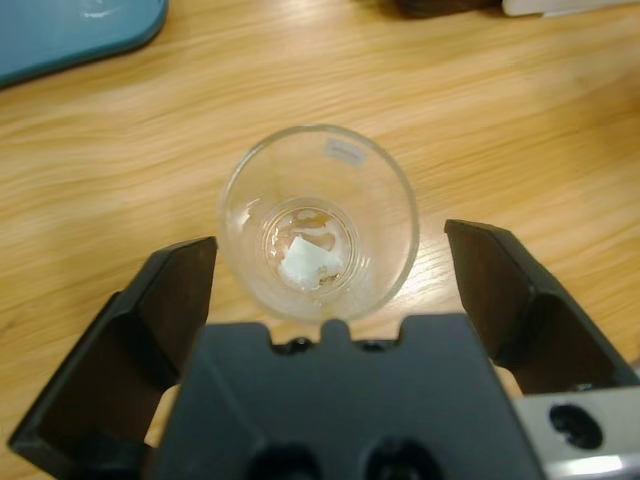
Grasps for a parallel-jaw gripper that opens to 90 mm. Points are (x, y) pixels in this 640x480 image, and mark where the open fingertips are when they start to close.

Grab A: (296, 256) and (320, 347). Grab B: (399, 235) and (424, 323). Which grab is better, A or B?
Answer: A

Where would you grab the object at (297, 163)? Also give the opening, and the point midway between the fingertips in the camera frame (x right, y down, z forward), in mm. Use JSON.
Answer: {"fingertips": [[297, 113], [309, 231]], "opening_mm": 68, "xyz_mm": [-13, -49, 166]}

